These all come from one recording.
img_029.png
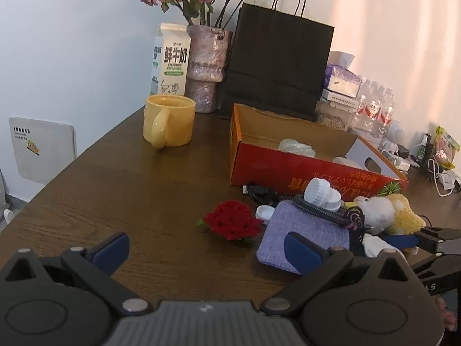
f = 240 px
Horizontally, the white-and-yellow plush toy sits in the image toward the right.
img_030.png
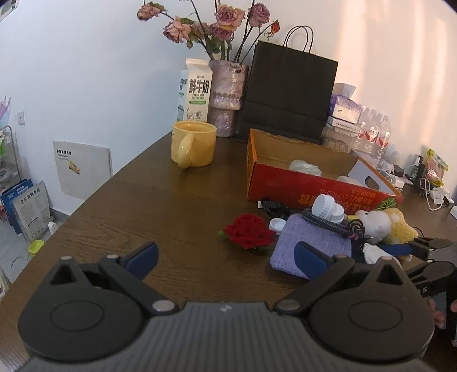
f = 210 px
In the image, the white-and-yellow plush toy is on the right.
